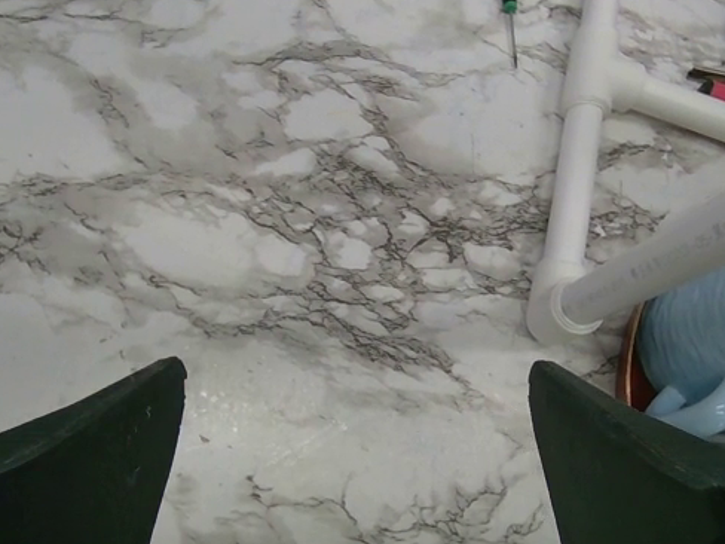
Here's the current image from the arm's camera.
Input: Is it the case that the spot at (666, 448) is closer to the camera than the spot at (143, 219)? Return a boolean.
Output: true
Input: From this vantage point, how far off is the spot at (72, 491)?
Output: 9.5 centimeters
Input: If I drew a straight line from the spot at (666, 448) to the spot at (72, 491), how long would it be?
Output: 9.5 centimeters
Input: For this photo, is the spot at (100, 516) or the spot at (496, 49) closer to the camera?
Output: the spot at (100, 516)
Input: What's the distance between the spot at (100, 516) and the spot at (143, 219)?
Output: 27.9 centimeters
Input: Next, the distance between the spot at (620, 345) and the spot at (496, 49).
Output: 23.2 centimeters
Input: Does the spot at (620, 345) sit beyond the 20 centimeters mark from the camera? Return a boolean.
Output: true
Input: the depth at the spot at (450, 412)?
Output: 34.4 centimeters
